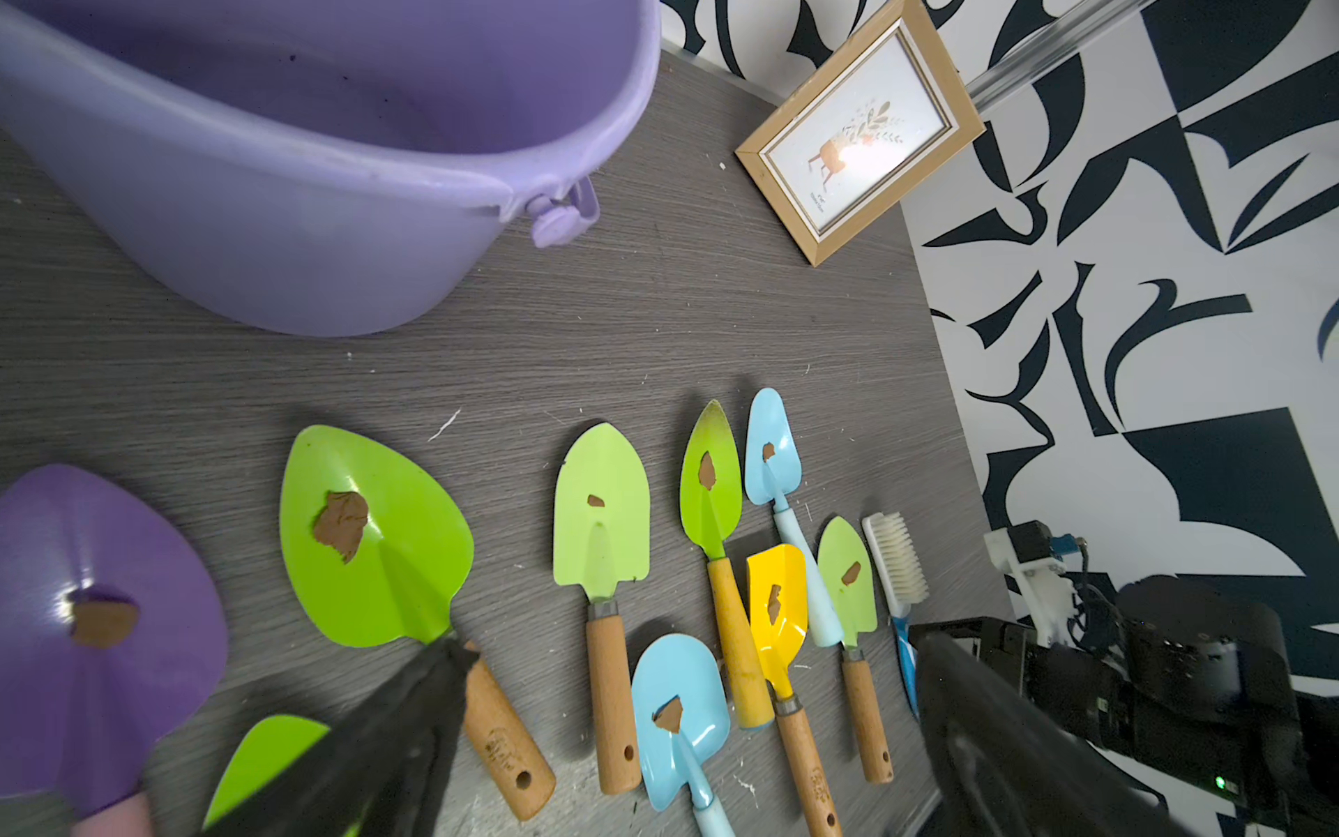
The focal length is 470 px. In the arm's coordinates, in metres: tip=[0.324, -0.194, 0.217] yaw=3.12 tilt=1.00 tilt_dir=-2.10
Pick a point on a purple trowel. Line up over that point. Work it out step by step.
Purple trowel: pixel (137, 687)
Spot straight below the gripper: (455, 622)
Offset right in the image ≈ -0.107 m
Offset up in the image ≈ -0.016 m
Image right, in the arm's axes = (cos(yaw), sin(yaw)) = (cos(3.12), sin(3.12)) = (-1.000, 0.022)
Image up, in the arm's axes = (-sin(yaw), cos(yaw)) = (-0.022, -1.000)
Move = offset right × image right + offset up × image up = -0.107 × (-1.000, 0.022) + (-0.016) × (-0.022, -1.000) = (0.107, 0.014) m
Goal = tip + move = (0.324, -0.194) + (0.107, 0.014) = (0.431, -0.180) m
Length of the move = √(0.107² + 0.014²) = 0.108 m
Lined up before moving (within 0.02 m)? 0.108 ≥ 0.02, so no
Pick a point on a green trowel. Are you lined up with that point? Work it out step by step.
Green trowel: pixel (708, 486)
Spot straight below the gripper: (455, 622)
Offset right in the image ≈ 0.167 m
Offset up in the image ≈ 0.084 m
Image right, in the arm's axes = (cos(yaw), sin(yaw)) = (cos(3.12), sin(3.12)) = (-1.000, 0.022)
Image up, in the arm's axes = (-sin(yaw), cos(yaw)) = (-0.022, -1.000)
Move = offset right × image right + offset up × image up = 0.167 × (-1.000, 0.022) + 0.084 × (-0.022, -1.000) = (-0.169, -0.080) m
Goal = tip + move = (0.324, -0.194) + (-0.169, -0.080) = (0.155, -0.274) m
Length of the move = √((-0.169)² + (-0.080)²) = 0.187 m
Lined up (within 0.02 m)? 0.187 ≥ 0.02, so no
